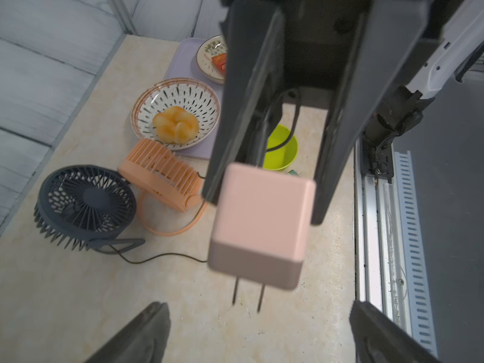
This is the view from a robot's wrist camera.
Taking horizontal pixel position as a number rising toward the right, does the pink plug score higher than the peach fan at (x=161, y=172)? Yes
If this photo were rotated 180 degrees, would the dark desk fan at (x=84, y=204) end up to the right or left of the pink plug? Right
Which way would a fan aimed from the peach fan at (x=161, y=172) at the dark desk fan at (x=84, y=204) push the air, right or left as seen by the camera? Left
